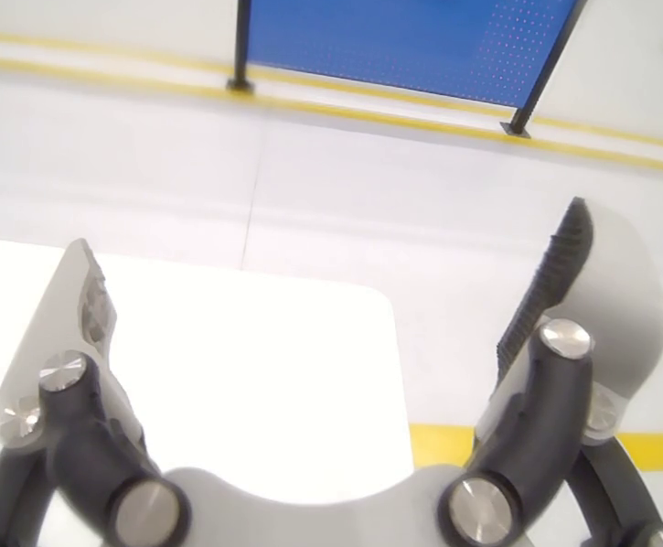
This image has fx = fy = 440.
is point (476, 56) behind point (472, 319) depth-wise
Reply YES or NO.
YES

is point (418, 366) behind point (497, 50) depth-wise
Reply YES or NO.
NO

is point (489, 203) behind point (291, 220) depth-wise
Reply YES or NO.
YES

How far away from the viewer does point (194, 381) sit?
0.40m

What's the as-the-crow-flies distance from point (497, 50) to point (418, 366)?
1.56m

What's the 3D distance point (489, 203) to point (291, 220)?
0.80m

